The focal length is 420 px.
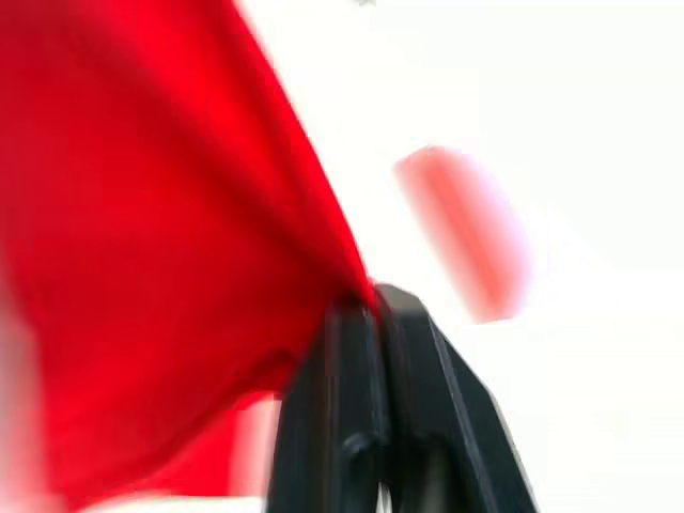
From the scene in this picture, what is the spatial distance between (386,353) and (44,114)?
179 millimetres

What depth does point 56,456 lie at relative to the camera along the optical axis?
6.26 inches

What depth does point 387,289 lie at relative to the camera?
0.273 feet

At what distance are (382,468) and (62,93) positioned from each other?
0.618 feet

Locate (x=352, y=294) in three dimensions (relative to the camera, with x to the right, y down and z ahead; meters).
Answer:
(0.002, 0.008, 0.082)

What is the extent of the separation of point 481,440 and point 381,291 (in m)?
0.032

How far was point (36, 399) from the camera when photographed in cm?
16.6

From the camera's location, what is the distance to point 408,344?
0.222 feet

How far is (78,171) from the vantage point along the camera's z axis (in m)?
0.170

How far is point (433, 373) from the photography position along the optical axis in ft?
0.211

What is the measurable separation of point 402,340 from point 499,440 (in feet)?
0.066

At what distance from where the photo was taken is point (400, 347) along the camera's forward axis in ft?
0.221

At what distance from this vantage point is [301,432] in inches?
2.24

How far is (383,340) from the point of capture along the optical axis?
0.229 feet

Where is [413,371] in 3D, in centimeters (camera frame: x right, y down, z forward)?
(1.0, 1.8, 6.4)

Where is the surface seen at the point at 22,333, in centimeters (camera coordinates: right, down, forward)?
(-13.1, 3.3, 16.9)
